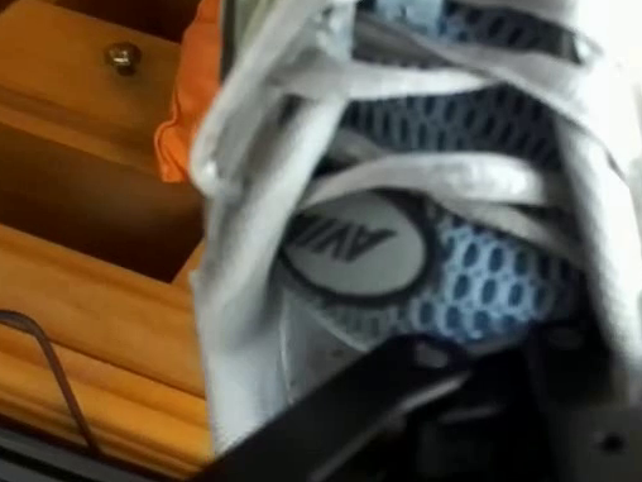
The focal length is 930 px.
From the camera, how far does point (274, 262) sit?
0.135 meters

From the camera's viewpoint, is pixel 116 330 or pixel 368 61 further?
pixel 116 330

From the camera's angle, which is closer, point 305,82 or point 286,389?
point 305,82

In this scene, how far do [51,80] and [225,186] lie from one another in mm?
481

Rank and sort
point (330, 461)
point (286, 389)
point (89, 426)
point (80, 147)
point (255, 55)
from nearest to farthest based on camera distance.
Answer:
1. point (330, 461)
2. point (255, 55)
3. point (286, 389)
4. point (89, 426)
5. point (80, 147)

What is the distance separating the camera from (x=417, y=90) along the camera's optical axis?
115mm

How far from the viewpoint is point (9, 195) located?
639mm

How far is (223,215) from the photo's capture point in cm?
13.4

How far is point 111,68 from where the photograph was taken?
0.581 metres

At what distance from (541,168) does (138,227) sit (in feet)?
1.657

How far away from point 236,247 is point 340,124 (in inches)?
0.89

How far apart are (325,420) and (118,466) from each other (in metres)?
0.316

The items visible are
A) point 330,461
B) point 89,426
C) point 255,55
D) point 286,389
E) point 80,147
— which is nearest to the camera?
point 330,461

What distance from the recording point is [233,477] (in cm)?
10.1

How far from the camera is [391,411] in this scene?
10.9cm

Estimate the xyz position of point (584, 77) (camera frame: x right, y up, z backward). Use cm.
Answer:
(3.2, 2.0, -10.9)

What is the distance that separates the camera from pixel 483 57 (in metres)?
0.113

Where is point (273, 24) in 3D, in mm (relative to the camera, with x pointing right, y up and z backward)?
(-6, 28, -121)

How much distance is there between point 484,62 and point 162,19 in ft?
2.322

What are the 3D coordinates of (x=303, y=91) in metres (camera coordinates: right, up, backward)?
(-0.002, 0.019, -0.120)

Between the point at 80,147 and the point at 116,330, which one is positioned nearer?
the point at 116,330

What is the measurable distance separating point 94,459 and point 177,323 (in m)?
0.065

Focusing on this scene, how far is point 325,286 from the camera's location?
0.434 ft
